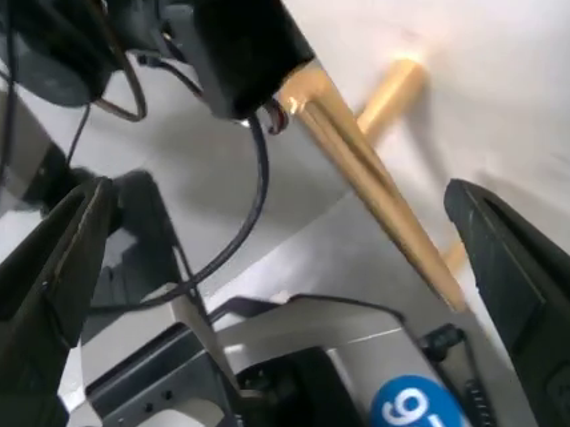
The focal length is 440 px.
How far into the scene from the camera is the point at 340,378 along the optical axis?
0.579 m

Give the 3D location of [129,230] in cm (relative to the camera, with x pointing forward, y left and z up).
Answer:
(51.8, 19.3, -2.1)

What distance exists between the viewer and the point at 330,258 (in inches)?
33.65

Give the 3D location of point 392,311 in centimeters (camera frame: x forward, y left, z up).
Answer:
(59.6, -14.2, -13.2)

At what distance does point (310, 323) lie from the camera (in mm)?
632

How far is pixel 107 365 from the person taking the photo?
40.5 cm

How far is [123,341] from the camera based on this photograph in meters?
0.416

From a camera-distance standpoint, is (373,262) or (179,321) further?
(373,262)

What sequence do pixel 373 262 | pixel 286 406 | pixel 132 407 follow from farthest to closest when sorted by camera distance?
pixel 373 262
pixel 286 406
pixel 132 407

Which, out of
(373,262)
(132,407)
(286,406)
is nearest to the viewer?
(132,407)

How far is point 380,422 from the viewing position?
53.4 cm

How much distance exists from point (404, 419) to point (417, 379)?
49mm

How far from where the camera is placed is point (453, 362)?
0.557m

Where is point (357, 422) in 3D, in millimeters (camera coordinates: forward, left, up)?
(545, -88, -259)

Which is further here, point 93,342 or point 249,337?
point 249,337

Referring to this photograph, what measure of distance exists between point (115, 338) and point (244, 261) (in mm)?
542

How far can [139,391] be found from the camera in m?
0.409

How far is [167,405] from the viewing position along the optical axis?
0.423 meters

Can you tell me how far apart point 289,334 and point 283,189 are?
296 millimetres

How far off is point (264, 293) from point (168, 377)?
0.490m

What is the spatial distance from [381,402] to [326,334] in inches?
4.42

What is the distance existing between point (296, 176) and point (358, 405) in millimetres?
413
